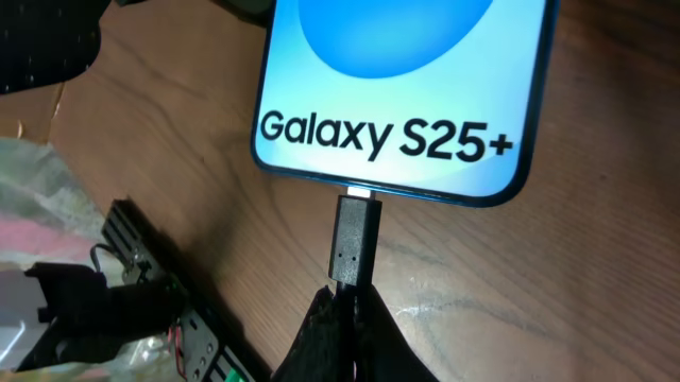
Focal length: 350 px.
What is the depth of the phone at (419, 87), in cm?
8.7
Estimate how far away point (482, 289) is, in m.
0.258
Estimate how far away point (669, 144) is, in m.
0.212
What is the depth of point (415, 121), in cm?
7.8
